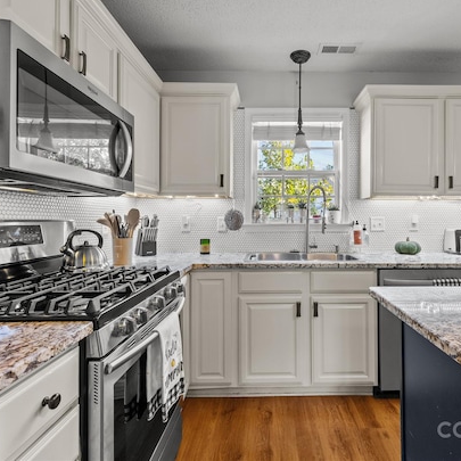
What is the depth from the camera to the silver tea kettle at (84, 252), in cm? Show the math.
Opposite edges: (60, 251), (104, 251)
Physical size parallel to the image plane ≈ 20.2 cm
Apparent size = 104 − 60 = 44 px
Focal length ≈ 380 px
Distance from the camera = focal length × physical size ÷ apparent size = 380 × 20.2 ÷ 44 = 174.5 cm
